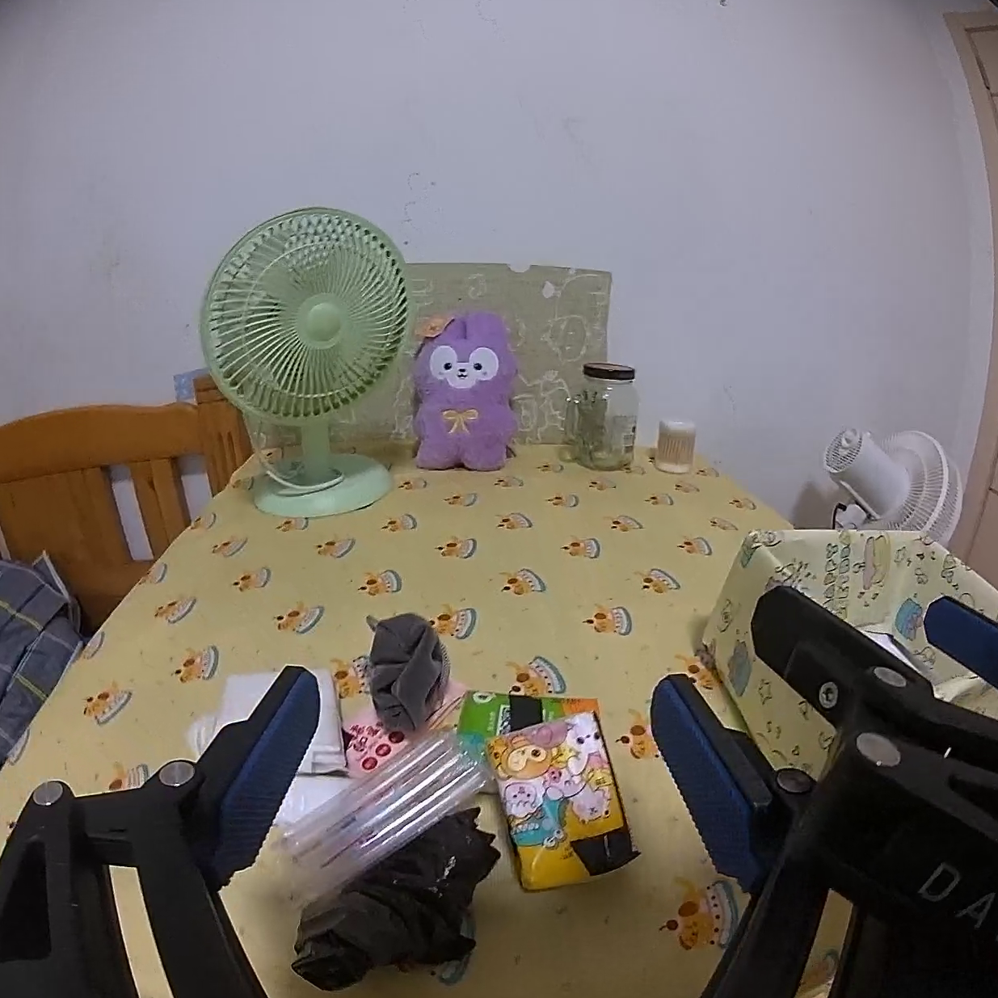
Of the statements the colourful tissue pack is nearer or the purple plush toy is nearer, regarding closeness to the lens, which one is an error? the purple plush toy is nearer
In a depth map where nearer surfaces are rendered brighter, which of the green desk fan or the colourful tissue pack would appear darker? the green desk fan
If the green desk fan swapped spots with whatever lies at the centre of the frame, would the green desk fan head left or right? right
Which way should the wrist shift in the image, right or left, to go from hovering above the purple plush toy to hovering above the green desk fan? left
